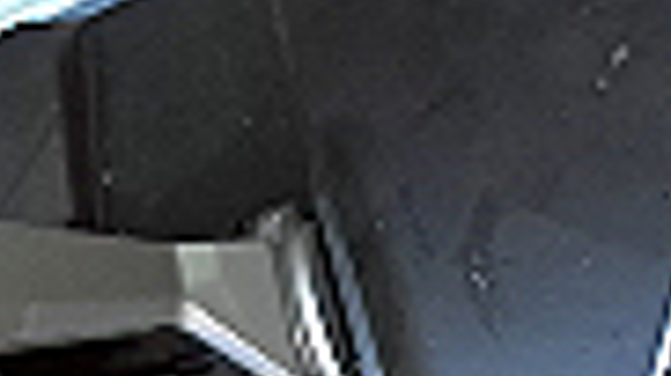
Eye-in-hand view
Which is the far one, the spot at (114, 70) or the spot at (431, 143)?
the spot at (114, 70)
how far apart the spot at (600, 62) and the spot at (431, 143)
approximately 10.3 cm
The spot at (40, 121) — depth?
approximately 49.7 cm
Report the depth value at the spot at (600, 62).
approximately 40.5 cm
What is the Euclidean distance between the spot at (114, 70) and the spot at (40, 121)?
approximately 7.9 cm
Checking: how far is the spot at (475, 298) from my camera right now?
approximately 38.5 cm
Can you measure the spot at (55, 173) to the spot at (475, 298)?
approximately 32.2 cm
